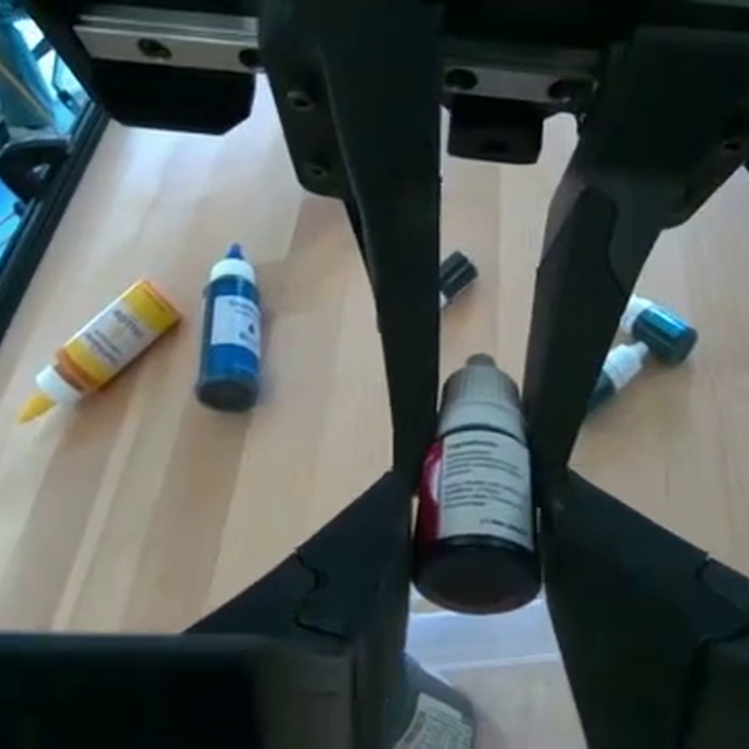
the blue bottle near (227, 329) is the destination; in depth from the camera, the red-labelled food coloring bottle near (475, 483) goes farther
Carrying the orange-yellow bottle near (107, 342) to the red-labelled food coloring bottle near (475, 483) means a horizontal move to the right in the frame.
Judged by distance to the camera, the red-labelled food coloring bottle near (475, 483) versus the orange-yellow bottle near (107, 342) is closer.
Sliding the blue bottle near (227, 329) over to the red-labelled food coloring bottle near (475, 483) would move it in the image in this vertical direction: down.
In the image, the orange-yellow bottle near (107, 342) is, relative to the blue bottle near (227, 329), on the left.
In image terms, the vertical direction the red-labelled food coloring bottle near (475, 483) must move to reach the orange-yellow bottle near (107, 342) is up.
